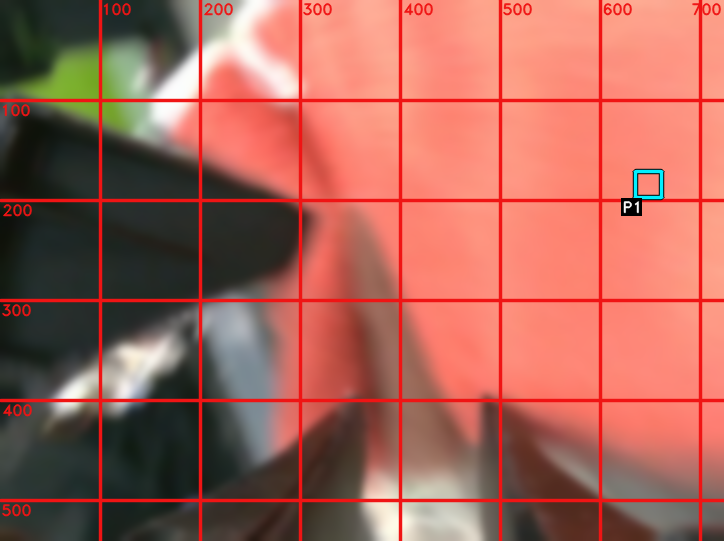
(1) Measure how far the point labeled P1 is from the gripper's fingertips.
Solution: About 7.4 centimeters.
